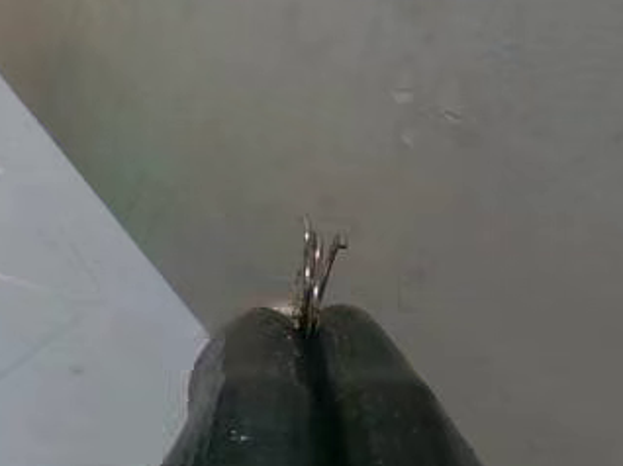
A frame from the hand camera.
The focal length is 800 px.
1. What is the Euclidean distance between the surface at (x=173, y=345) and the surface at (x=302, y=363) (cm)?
24.0 centimetres
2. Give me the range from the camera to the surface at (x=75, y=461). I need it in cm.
23.6 centimetres
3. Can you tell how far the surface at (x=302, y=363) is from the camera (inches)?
3.3 inches
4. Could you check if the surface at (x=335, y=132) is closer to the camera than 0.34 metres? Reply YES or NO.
NO
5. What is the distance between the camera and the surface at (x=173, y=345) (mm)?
314 millimetres
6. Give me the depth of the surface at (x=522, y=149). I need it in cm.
41.8 centimetres
